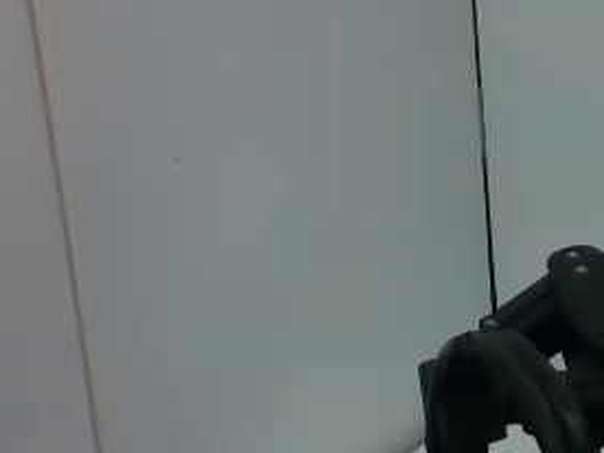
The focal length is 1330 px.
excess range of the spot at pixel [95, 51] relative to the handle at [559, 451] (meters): 0.263
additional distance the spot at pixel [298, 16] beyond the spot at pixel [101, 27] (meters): 0.125
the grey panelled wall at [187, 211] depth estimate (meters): 0.606
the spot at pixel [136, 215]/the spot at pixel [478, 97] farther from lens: spot at pixel [478, 97]
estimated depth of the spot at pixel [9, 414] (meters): 0.517
